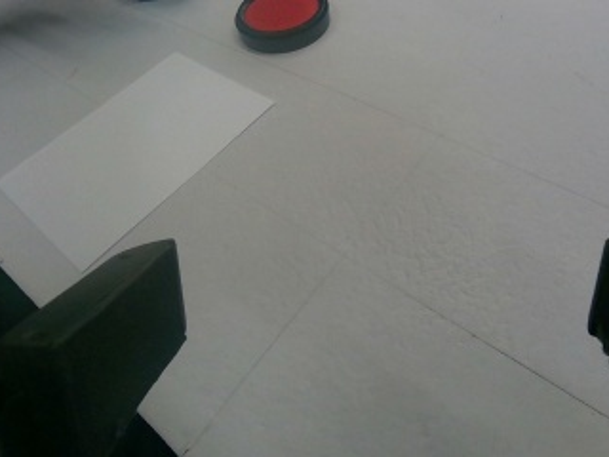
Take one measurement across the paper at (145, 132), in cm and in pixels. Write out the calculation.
Actual size: about 14.6 cm
Endpoints: (39, 227), (214, 72)
Size in pixels = sqrt((214 - 39)^2 + (227 - 72)^2) = 234 px
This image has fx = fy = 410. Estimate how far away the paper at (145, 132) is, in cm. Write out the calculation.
Depth = focal length * actual size / size in pixels = 410 * 14.6 / 234 = 25.6 cm
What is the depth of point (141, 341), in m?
0.07
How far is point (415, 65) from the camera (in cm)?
26.7
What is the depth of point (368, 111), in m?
0.25
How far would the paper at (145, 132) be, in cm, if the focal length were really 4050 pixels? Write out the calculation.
Depth = focal length * actual size / size in pixels = 4050 * 14.6 / 234 = 252.7 cm
